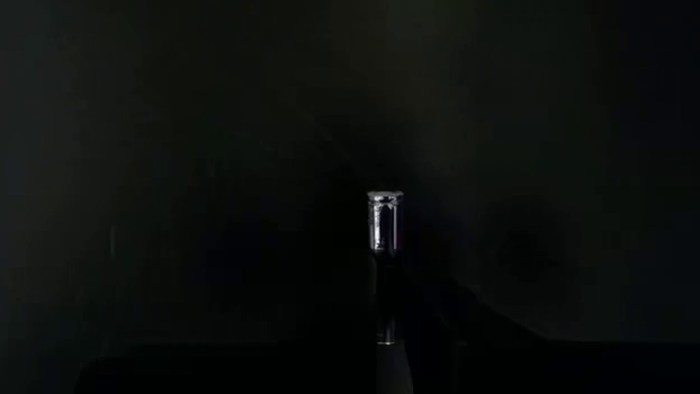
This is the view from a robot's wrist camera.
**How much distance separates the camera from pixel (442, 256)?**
0.101 m

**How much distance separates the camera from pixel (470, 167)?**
0.097 m

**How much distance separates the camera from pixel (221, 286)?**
0.103 m

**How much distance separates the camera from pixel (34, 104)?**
0.098 m

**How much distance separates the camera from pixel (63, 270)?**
0.103 m

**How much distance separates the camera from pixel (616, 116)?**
0.095 m

